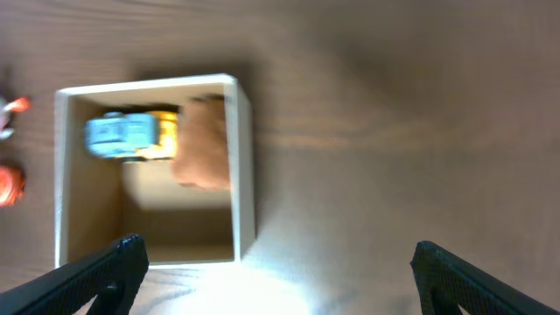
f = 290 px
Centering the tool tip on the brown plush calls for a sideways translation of 8.4 cm left.
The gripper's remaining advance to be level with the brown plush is 19.7 cm.
